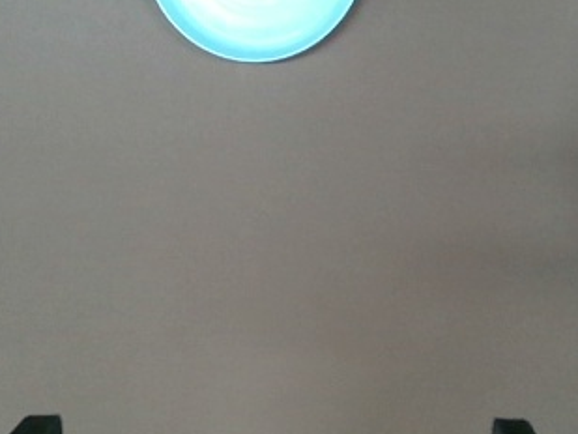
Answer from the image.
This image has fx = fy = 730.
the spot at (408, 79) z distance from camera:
61.4 centimeters
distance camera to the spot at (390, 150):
62.9 centimeters
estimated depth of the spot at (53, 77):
64.6 centimeters
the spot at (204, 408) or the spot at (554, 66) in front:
The spot at (554, 66)
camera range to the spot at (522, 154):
61.8 centimeters
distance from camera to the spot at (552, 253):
63.5 centimeters
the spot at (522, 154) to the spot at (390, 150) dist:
11.5 centimeters
